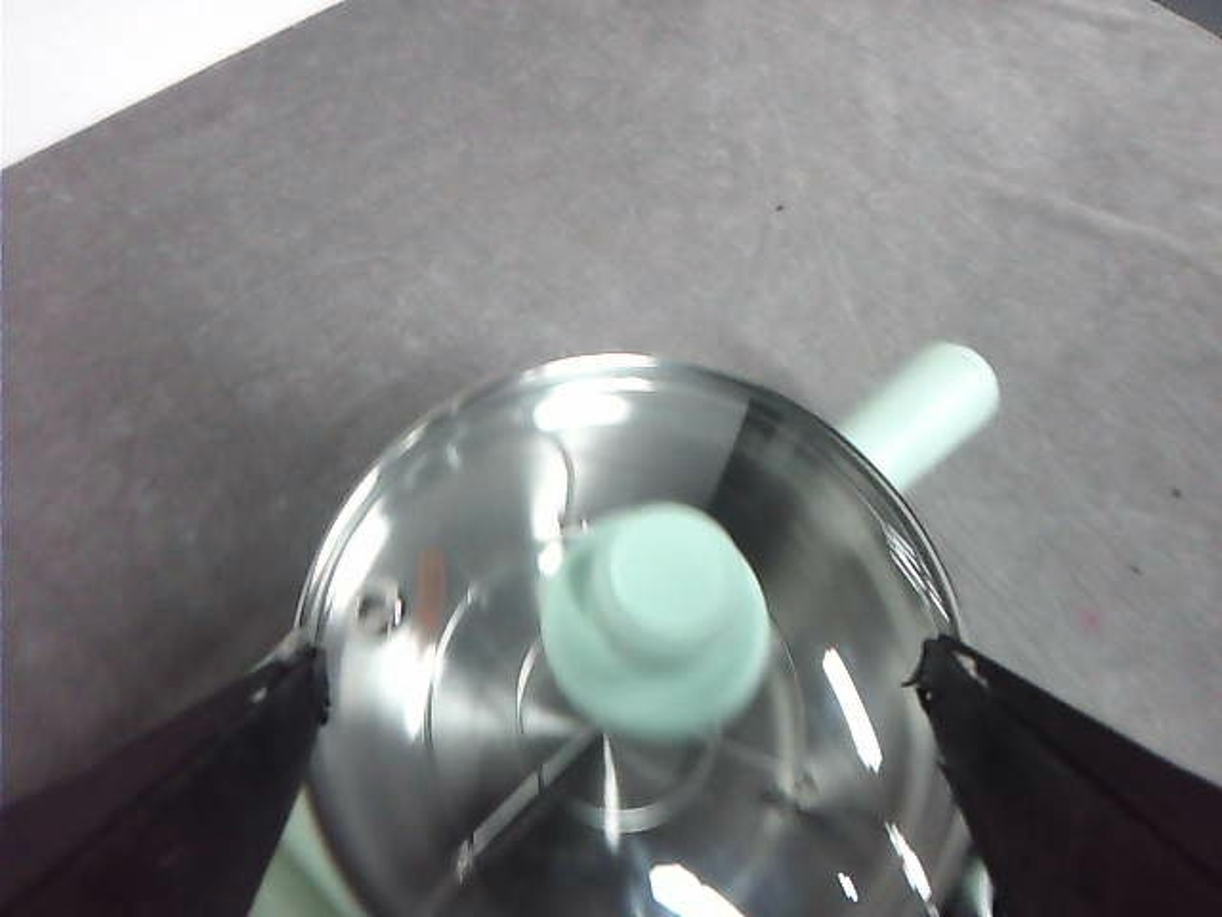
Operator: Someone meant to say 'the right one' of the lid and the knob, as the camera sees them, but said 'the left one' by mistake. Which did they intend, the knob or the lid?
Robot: the knob
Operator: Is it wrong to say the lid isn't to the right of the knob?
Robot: no
